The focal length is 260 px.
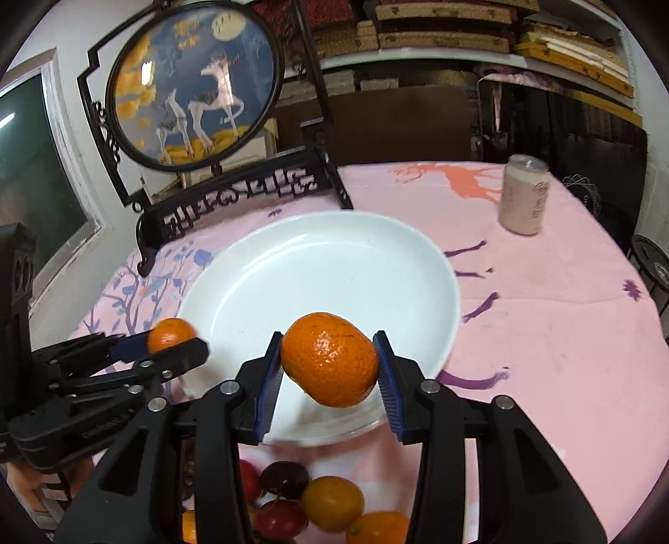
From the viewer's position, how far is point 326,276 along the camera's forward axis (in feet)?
0.865

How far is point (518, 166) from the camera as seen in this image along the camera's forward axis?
222 mm

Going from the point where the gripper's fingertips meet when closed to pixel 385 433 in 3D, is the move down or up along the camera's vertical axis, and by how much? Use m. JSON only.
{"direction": "down", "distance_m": 0.070}

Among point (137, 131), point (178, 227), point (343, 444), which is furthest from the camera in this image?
point (178, 227)

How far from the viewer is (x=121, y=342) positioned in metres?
0.129

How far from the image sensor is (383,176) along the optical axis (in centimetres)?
44.5

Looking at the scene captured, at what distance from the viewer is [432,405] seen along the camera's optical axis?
6.6cm

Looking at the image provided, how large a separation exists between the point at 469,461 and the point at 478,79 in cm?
122.5

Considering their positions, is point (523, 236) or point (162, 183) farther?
point (162, 183)

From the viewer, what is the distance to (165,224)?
408 mm

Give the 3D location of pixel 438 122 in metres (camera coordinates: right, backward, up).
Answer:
(0.419, -0.814, 0.586)

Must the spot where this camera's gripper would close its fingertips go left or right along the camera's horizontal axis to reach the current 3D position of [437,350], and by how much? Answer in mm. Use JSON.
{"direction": "right", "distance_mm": 70}

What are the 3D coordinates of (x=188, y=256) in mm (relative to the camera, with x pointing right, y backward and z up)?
(-228, -368, 27)

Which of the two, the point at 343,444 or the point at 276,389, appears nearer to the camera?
the point at 276,389

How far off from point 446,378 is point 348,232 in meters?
0.188

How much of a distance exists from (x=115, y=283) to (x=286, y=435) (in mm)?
465

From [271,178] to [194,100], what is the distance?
192 mm

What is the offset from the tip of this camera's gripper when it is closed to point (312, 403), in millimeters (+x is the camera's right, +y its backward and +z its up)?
(-14, -37, -56)

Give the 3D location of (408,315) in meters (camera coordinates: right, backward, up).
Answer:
(0.065, -0.206, -0.035)

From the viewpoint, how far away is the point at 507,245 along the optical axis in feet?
0.816

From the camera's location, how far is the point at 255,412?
0.067 metres

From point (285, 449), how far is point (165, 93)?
1.559 ft

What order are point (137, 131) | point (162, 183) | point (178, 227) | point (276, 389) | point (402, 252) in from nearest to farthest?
point (276, 389), point (402, 252), point (137, 131), point (178, 227), point (162, 183)

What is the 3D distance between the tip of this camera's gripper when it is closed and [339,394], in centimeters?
3.7

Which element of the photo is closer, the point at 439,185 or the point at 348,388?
the point at 348,388

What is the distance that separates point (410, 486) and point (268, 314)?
19.2 cm

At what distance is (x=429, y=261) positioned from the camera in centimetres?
22.2
